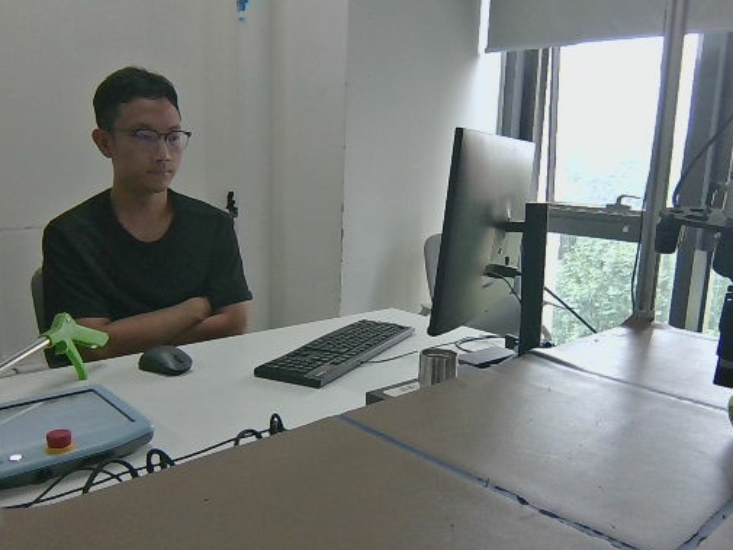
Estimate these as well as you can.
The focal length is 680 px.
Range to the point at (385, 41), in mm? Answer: 2530 millimetres.
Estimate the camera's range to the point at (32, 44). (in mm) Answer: 2366 millimetres.
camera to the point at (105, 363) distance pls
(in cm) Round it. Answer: 130 centimetres.
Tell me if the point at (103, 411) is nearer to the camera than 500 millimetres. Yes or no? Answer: No.
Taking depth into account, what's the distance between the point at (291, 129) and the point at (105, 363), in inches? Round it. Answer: 60 inches.
